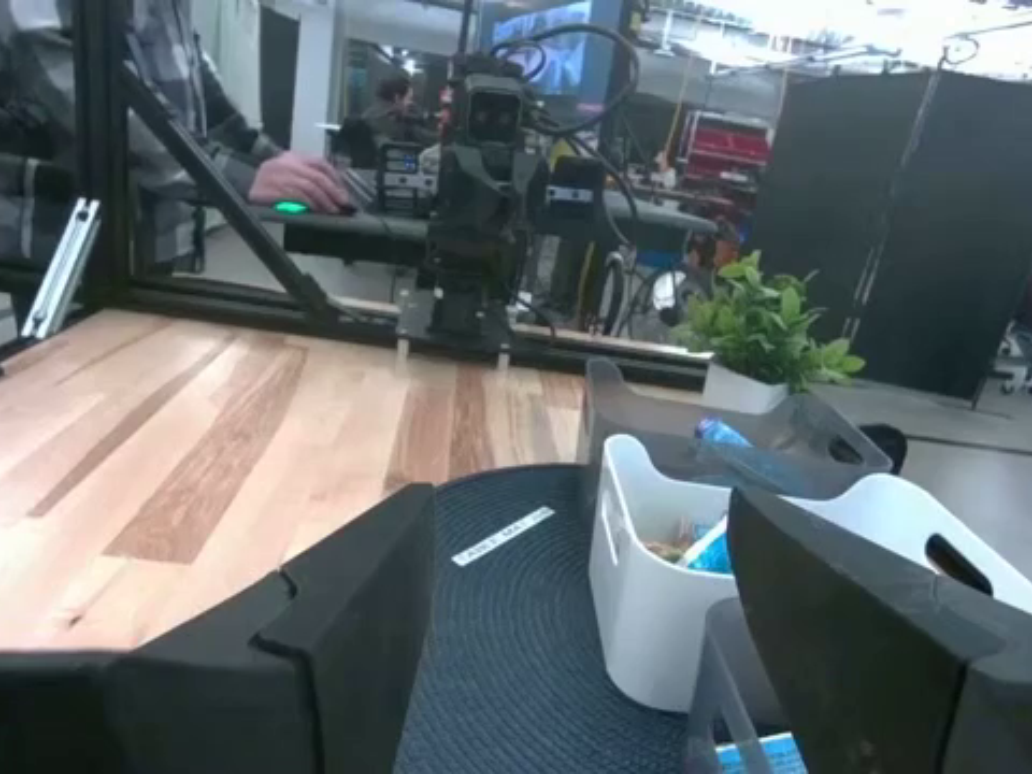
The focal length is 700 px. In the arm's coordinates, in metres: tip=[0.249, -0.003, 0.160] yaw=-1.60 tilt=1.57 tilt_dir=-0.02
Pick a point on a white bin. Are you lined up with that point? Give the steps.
White bin: pixel (652, 594)
Spot straight below the gripper: below the image
Offset right in the image ≈ 0.072 m
Offset up in the image ≈ 0.156 m
Image right, in the arm's axes = (cos(yaw), sin(yaw)) = (cos(-1.60), sin(-1.60)) = (-0.029, -1.000)
Image up, in the arm's axes = (-sin(yaw), cos(yaw)) = (1.000, -0.029)
Move = offset right × image right + offset up × image up = 0.072 × (-0.029, -1.000) + 0.156 × (1.000, -0.029) = (0.154, -0.077) m
Goal = tip + move = (0.249, -0.003) + (0.154, -0.077) = (0.403, -0.080) m
Distance to move = √(0.154² + (-0.077)²) = 0.172 m
Lined up (within 0.02 m)? 0.172 ≥ 0.02, so no
